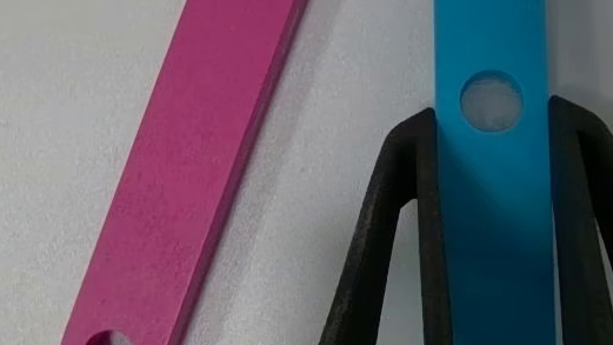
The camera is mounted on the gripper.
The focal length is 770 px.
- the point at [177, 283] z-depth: 13.3 centimetres
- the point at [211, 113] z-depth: 13.3 centimetres
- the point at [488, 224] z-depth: 11.9 centimetres
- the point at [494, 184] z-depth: 11.9 centimetres
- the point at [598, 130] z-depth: 11.5 centimetres
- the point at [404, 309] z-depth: 13.1 centimetres
